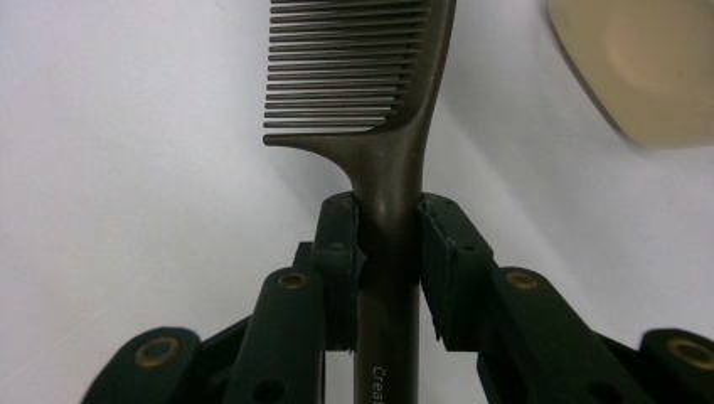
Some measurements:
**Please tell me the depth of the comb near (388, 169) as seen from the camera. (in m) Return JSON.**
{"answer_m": 0.077}

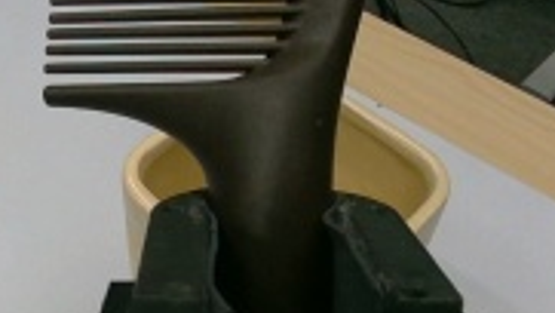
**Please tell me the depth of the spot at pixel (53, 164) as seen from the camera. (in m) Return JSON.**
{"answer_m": 0.342}

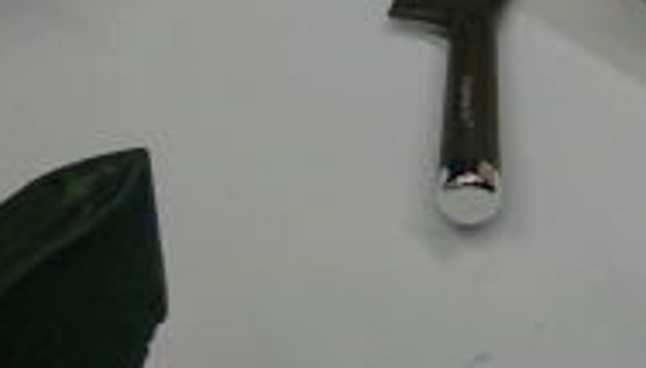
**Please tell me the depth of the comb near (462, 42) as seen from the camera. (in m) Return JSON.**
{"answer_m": 0.268}

